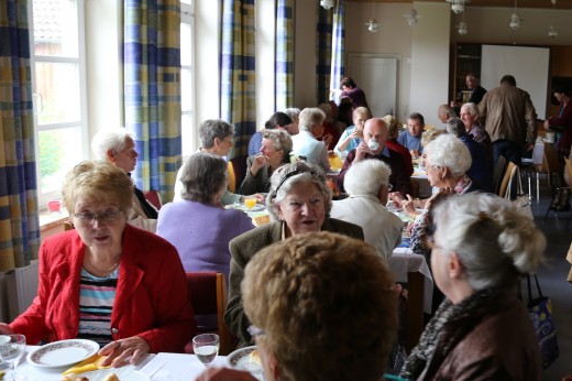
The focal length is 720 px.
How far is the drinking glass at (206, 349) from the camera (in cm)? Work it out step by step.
Opposite edges: (206, 333), (206, 365)
Actual size ≈ 9.4 cm
Apparent size = 365 − 333 = 32 px
Depth = focal length × actual size ÷ apparent size = 720 × 9.4 ÷ 32 = 211.5 cm
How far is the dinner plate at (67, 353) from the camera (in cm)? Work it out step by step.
Opposite edges: (27, 359), (99, 347)
Actual size ≈ 22.9 cm
Apparent size = √((99 − 27)² + (359 − 347)²) = 73 px
Depth = focal length × actual size ÷ apparent size = 720 × 22.9 ÷ 73 = 225.9 cm
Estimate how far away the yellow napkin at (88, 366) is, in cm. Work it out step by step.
Opposite edges: (62, 375), (107, 356)
Actual size ≈ 14.5 cm
Apparent size = √((107 − 62)² + (375 − 356)²) = 49 px
Depth = focal length × actual size ÷ apparent size = 720 × 14.5 ÷ 49 = 213.1 cm
